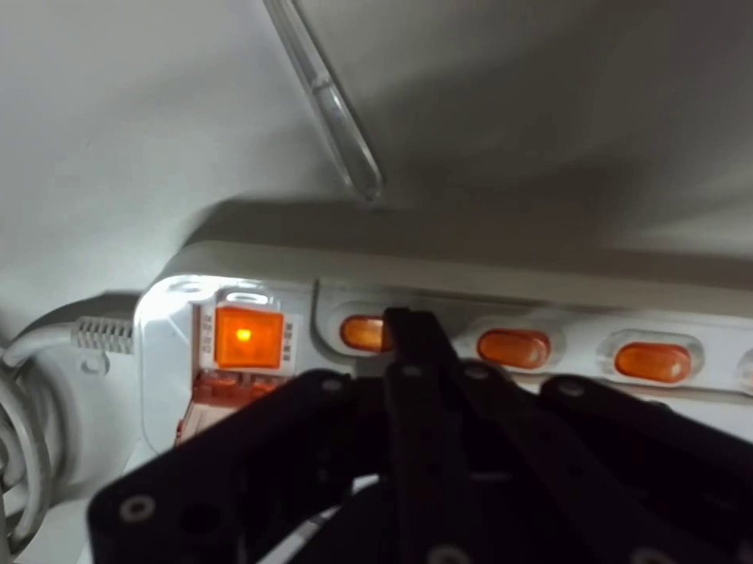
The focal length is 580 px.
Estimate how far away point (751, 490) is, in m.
0.094
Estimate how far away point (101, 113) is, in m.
0.192
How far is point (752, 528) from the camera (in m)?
0.092
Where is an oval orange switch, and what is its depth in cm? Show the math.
Position in the image: (513, 347)
Opposite edges: (477, 346), (550, 350)
Size in pixels = √((550 − 477)² + (350 − 346)²) = 73 px
Physical size ≈ 2.2 cm
Depth = focal length × physical size ÷ size in pixels = 580 × 2.2 ÷ 73 = 17.5 cm
